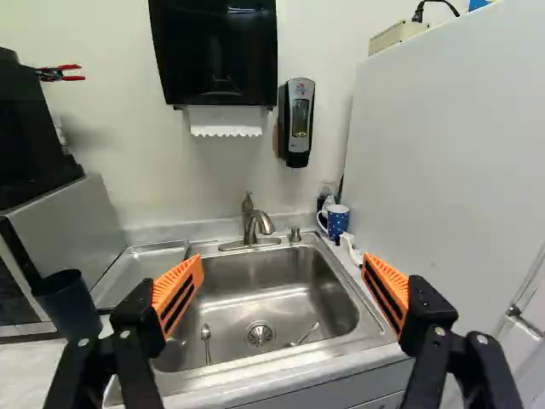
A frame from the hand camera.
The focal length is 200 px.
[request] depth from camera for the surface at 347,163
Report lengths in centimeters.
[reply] 78.9 centimetres or so.
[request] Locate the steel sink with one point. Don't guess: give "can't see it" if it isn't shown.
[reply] 263,280
